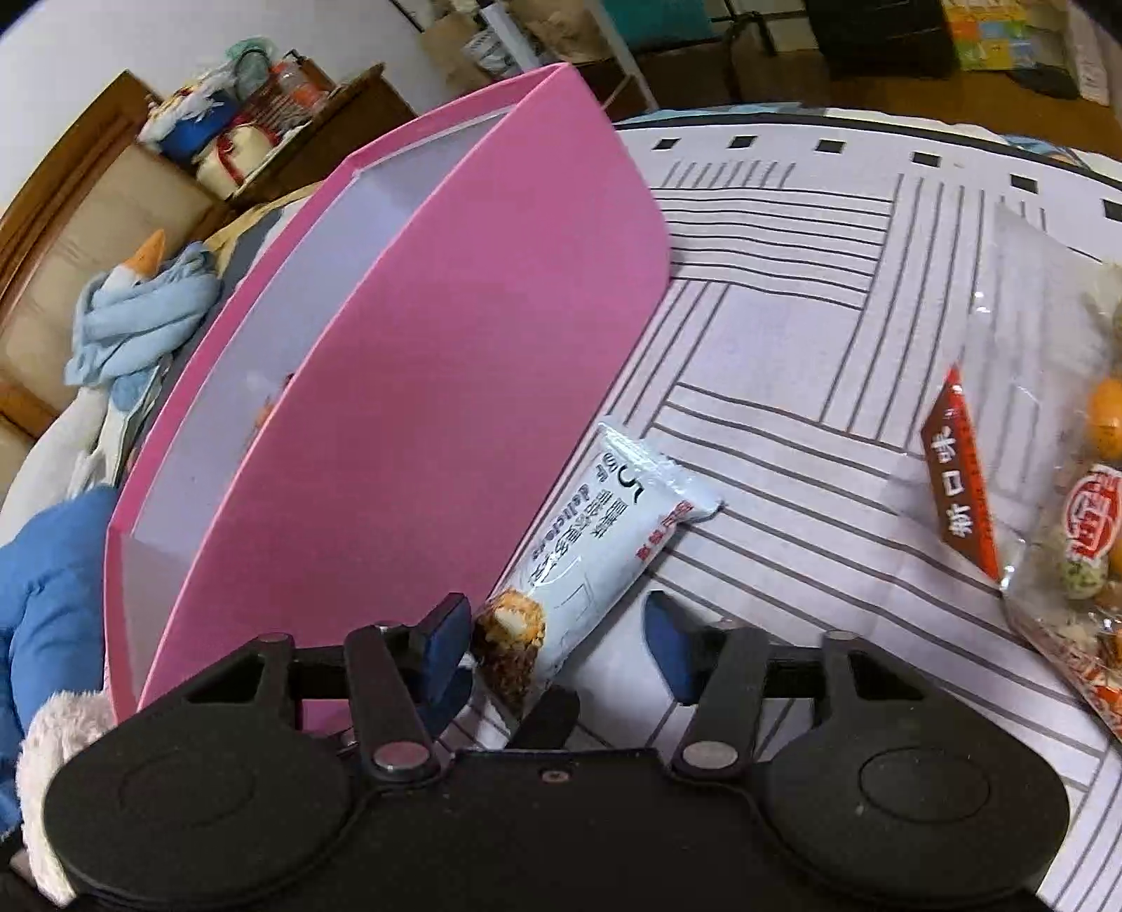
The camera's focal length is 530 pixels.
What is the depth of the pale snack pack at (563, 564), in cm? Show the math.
Physical span ≈ 8.4 cm
Edge pixels: (476, 657), (666, 457)
Span in the image = √((666 − 476)² + (657 − 457)²) = 276 px
Depth = focal length × physical span / span in the image = 530 × 8.4 / 276 = 16.1 cm
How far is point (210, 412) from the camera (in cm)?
25.9
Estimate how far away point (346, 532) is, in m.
0.138
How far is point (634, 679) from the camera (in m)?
0.152
